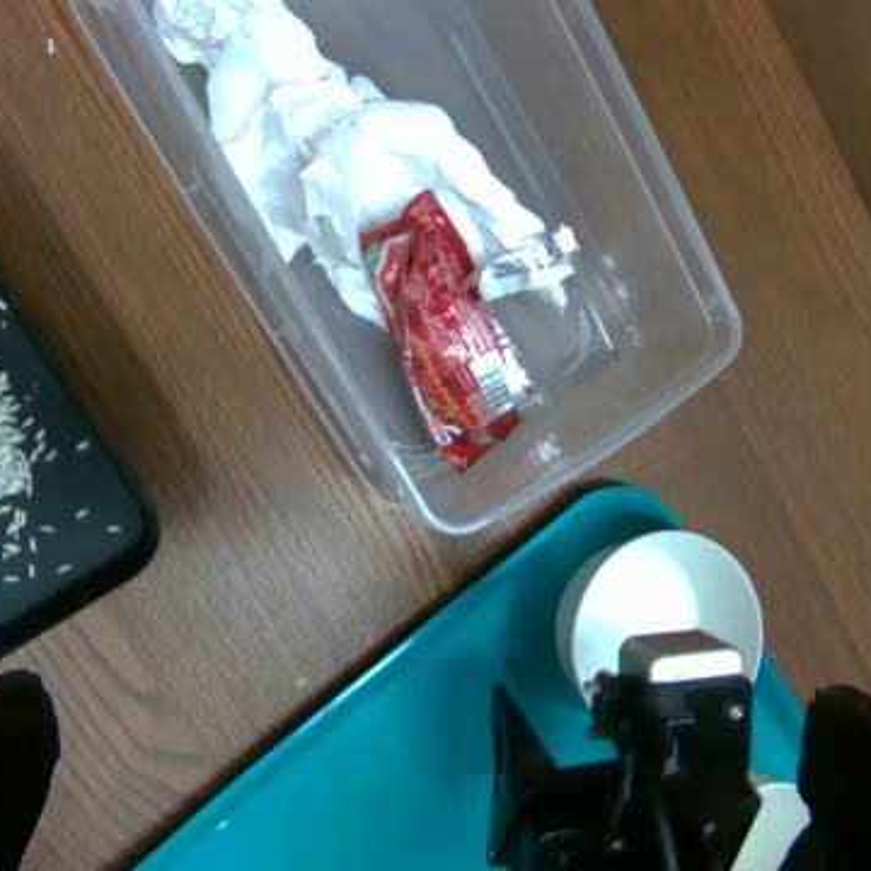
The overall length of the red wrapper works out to 125 mm.
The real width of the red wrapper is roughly 53 mm.
